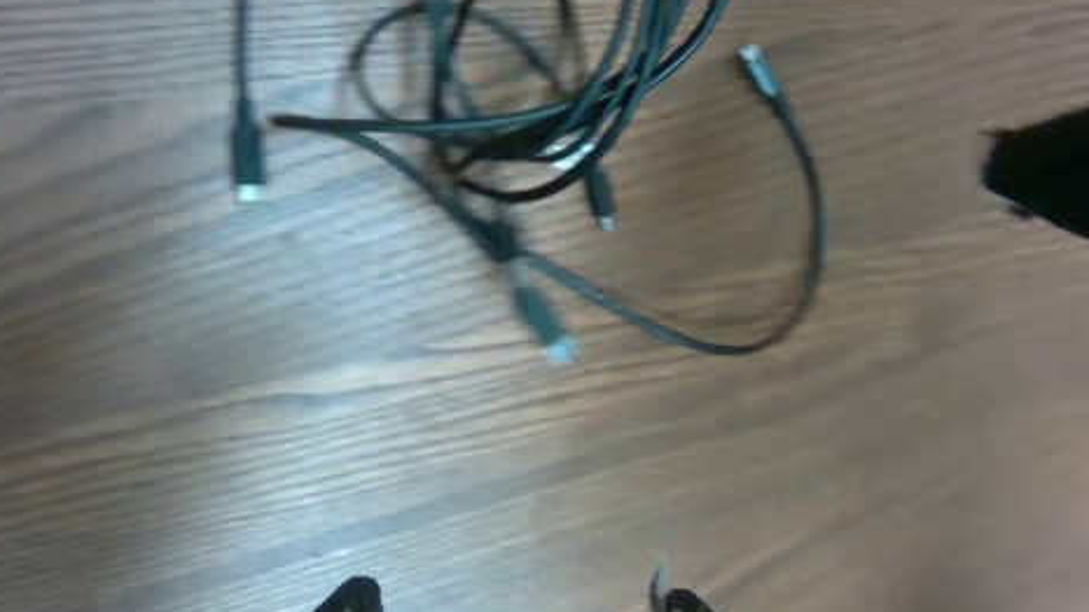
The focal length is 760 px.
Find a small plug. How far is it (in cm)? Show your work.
Location: (244, 141)
Opposite edges: (243, 97), (250, 201)
Size in pixels = √((250 − 243)² + (201 − 97)²) = 104 px
Real size ≈ 4.1 cm
Distance from the camera = focal length × real size ÷ size in pixels = 760 × 4.1 ÷ 104 = 30.0 cm
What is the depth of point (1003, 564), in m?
0.534
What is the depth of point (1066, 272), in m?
0.515
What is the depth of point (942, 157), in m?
0.455
